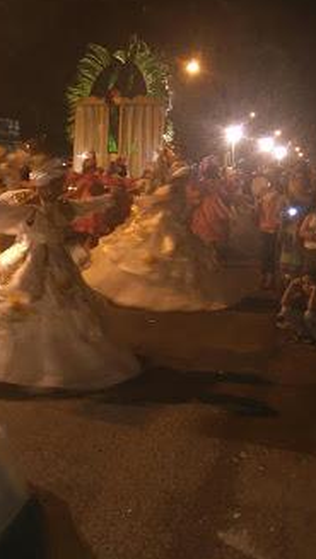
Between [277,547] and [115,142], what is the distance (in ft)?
63.0

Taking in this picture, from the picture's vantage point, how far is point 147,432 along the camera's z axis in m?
6.48

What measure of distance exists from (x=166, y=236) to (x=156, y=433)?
6.42 meters

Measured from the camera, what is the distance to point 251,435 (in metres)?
6.67

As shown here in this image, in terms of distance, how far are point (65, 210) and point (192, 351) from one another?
8.35 ft

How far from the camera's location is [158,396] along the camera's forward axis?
745 centimetres

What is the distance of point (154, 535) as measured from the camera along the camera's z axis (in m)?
4.81

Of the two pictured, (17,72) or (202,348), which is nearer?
(202,348)

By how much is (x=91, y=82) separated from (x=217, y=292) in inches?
490

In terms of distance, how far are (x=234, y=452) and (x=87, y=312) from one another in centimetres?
216

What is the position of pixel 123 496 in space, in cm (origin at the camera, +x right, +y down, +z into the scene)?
(-23, 144, 527)

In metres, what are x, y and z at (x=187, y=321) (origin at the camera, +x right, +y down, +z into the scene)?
(0.40, 0.58, 11.08)

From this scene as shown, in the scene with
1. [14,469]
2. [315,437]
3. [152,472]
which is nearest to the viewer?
[14,469]

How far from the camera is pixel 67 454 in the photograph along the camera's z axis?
5841mm

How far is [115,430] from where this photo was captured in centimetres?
642

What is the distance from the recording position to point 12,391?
703 cm

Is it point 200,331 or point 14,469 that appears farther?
point 200,331

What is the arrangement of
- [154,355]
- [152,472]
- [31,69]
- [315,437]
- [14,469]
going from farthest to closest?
[31,69] → [154,355] → [315,437] → [152,472] → [14,469]

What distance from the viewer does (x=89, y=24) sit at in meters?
10.3

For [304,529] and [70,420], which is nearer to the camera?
[304,529]

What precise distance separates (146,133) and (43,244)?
15707 mm

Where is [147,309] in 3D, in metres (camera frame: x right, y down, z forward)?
(-0.15, 0.44, 11.60)

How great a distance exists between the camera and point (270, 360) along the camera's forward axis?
932 centimetres
